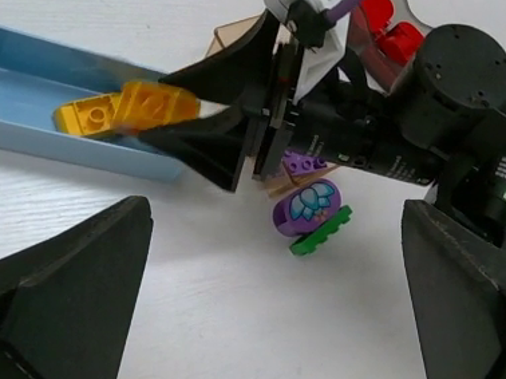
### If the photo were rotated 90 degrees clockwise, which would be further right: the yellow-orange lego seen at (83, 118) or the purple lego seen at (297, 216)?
the yellow-orange lego

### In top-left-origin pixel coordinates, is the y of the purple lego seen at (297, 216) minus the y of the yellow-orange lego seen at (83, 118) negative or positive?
positive

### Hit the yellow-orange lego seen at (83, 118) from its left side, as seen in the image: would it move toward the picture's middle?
yes

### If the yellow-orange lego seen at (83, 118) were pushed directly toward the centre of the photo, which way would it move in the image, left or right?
right

